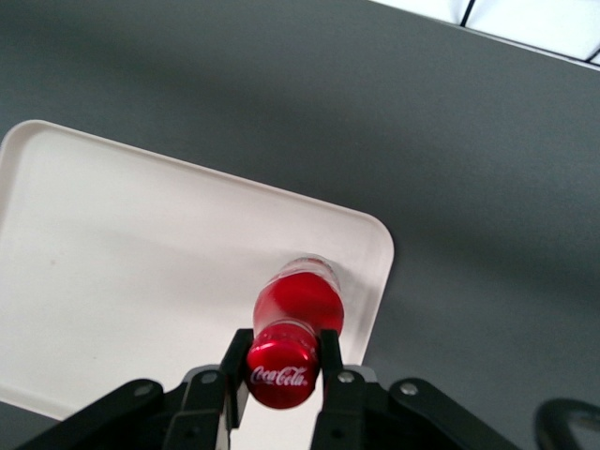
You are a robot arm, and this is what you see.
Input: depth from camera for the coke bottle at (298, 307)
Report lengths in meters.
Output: That's 0.177 m.
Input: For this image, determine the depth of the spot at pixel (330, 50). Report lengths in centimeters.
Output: About 33.1 cm.
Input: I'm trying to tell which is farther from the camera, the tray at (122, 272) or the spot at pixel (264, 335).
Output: The farther one is the tray at (122, 272).
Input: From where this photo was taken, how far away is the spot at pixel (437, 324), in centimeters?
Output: The camera is 33.0 cm from the spot at pixel (437, 324).
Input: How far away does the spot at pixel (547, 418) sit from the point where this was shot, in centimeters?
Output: 32.7 cm from the camera.
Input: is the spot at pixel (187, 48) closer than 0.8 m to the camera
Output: yes
